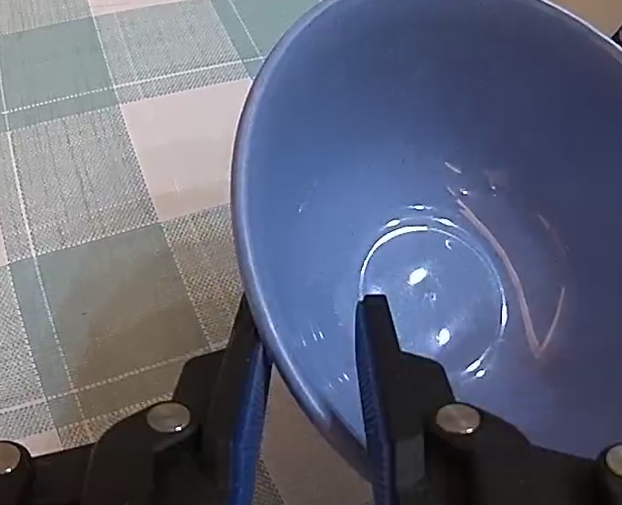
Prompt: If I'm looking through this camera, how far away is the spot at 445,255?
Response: Depth: 8.5 in.

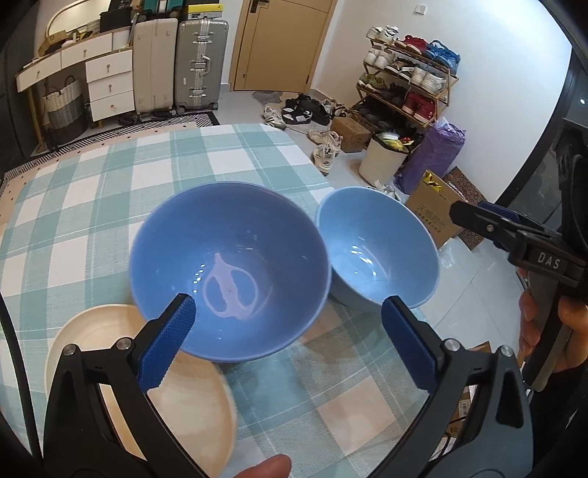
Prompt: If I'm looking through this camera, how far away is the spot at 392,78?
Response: Depth: 61.7 in.

